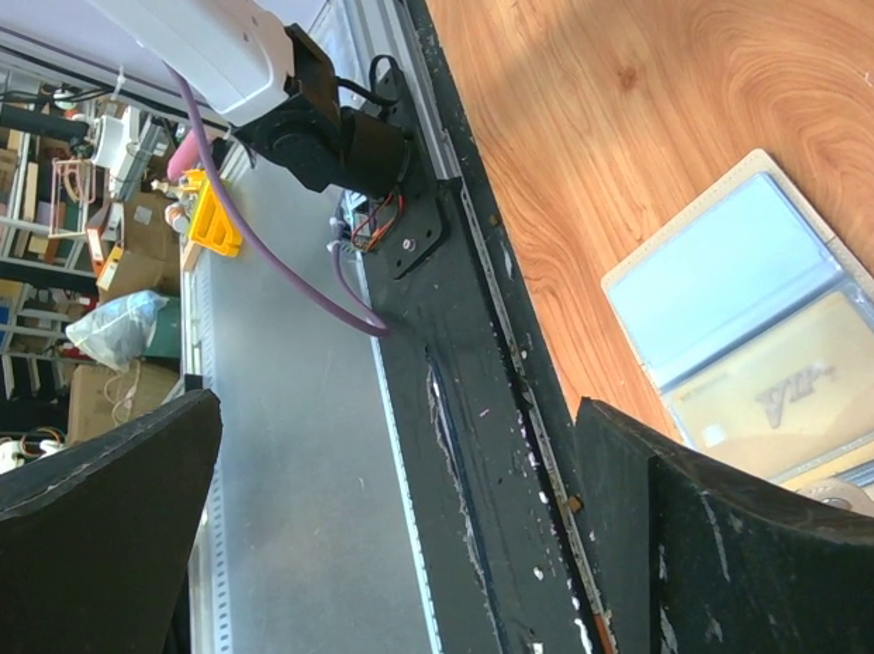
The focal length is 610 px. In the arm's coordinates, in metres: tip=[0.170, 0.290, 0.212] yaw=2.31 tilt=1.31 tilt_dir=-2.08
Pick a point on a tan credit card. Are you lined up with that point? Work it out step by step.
Tan credit card: at (812, 387)
Spot straight below the gripper: (741, 452)
Error right in the picture ≈ 0.036 m
Error up in the picture ≈ 0.023 m
Picture right, in the arm's axes = (cos(yaw), sin(yaw)) = (cos(2.31), sin(2.31)) = (-0.674, 0.739)
Picture up, in the arm's axes = (-sin(yaw), cos(yaw)) = (-0.739, -0.674)
Move = error right * picture right + error up * picture up = 0.036 * (-0.674, 0.739) + 0.023 * (-0.739, -0.674) = (-0.041, 0.011) m
Goal = tip + move = (0.170, 0.290) + (-0.041, 0.011) = (0.129, 0.301) m
Distance to move = sqrt((-0.041)^2 + 0.011^2) = 0.042 m
Lined up (within 0.02 m)? 0.042 >= 0.02, so no
